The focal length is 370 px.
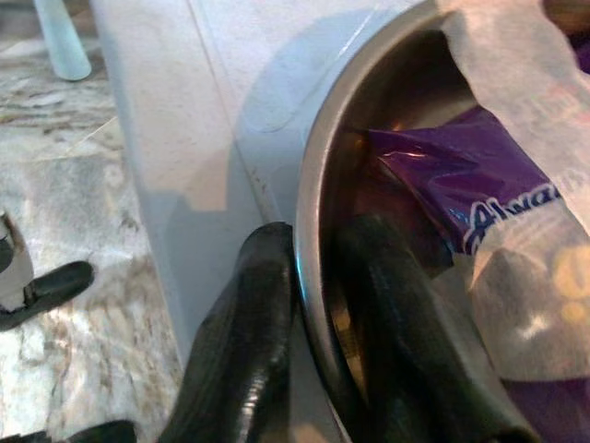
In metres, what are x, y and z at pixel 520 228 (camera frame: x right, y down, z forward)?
(0.056, 0.003, 0.091)

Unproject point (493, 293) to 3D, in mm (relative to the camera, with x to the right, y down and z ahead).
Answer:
(50, 19, 93)

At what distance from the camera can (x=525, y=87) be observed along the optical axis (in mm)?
109

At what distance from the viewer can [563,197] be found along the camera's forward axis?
89 mm

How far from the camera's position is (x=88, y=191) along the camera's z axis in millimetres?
759

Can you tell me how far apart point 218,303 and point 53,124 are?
92.6 cm

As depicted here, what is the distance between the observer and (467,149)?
0.321 ft

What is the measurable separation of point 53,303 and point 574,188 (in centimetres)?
77.6

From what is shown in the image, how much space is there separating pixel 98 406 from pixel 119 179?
1.422 ft

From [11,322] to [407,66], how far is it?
0.775 metres

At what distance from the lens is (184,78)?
142 millimetres

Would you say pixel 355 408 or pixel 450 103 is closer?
pixel 355 408

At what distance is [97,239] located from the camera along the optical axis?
72.6 cm

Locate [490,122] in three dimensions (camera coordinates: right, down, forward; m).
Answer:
(0.057, -0.028, 0.107)

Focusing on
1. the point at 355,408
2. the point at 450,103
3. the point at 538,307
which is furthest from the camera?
the point at 450,103

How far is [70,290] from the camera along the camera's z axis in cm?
67.2

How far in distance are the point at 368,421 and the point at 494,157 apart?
73 millimetres

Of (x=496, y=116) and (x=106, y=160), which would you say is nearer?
(x=496, y=116)

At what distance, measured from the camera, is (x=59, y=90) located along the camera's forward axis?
2.750 feet

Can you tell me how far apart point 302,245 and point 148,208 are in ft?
0.210

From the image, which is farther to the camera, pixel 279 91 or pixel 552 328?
pixel 279 91

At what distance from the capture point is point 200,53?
5.83 inches

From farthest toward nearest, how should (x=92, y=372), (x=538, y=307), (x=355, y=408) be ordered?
(x=92, y=372), (x=538, y=307), (x=355, y=408)
